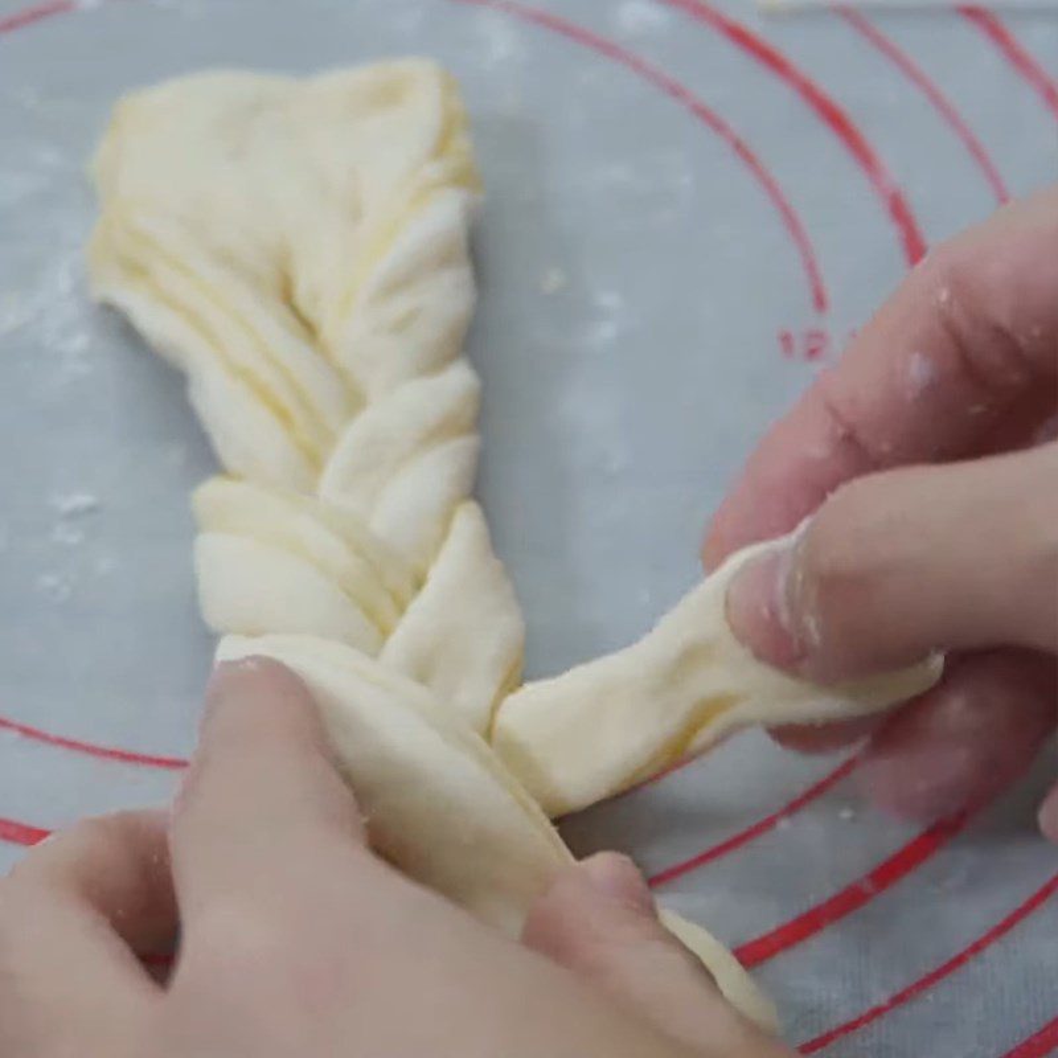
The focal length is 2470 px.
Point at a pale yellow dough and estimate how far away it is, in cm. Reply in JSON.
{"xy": [386, 476], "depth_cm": 37.7}
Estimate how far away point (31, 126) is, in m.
0.45
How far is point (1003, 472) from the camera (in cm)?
30.1
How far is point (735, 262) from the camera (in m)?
0.43
